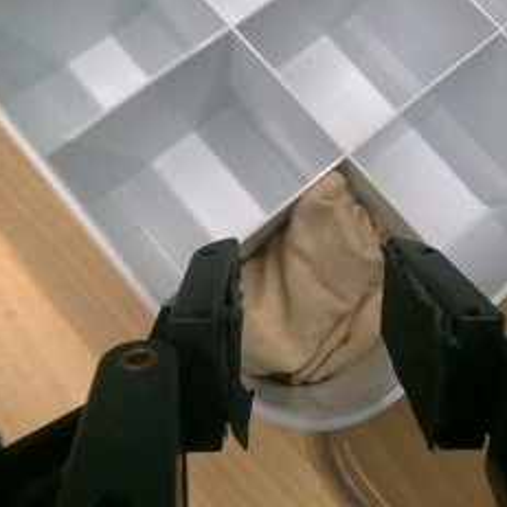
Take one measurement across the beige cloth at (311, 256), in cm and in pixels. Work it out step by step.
Physical span ~ 6.8 cm
Endpoints: (311, 187), (311, 380)
Span in pixels = 380 - 187 = 193 px
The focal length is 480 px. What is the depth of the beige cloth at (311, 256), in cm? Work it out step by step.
Distance from the camera = focal length * physical span / span in pixels = 480 * 6.8 / 193 = 16.9 cm
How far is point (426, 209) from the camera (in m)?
0.22
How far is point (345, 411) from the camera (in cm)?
12.7
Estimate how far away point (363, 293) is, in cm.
17.1
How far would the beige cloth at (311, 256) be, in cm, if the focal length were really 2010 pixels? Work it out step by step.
Distance from the camera = focal length * physical span / span in pixels = 2010 * 6.8 / 193 = 70.8 cm
